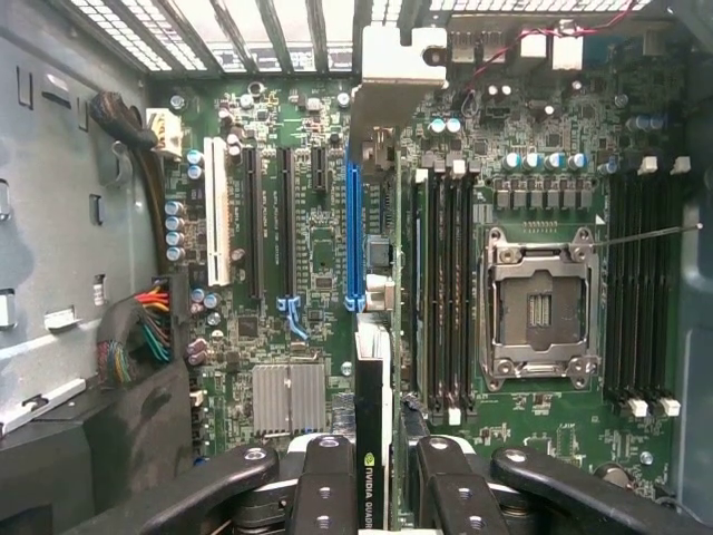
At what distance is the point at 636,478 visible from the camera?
0.285 m

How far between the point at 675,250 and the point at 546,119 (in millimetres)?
117

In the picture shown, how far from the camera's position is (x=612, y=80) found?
10.47 inches

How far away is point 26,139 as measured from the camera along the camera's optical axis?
0.536ft

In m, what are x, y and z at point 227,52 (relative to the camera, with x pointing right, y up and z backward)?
(-0.068, 0.116, -0.230)

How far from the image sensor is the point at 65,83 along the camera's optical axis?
186mm

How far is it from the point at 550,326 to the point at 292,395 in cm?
16.7

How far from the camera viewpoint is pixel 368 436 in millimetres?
122

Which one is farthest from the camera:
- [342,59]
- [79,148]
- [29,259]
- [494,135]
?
[494,135]

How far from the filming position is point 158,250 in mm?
266

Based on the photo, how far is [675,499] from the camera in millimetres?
280

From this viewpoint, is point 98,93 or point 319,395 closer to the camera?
point 98,93

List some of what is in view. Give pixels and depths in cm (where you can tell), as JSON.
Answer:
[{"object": "gpu", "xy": [374, 391]}, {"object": "motherboard", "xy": [312, 258], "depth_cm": 27.0}]

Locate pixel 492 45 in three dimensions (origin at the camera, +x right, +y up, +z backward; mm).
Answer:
(78, 130, -248)

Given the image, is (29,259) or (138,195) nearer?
(29,259)

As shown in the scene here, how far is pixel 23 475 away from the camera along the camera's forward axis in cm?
14.2

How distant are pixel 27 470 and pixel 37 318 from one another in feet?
0.184

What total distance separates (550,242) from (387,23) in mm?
161
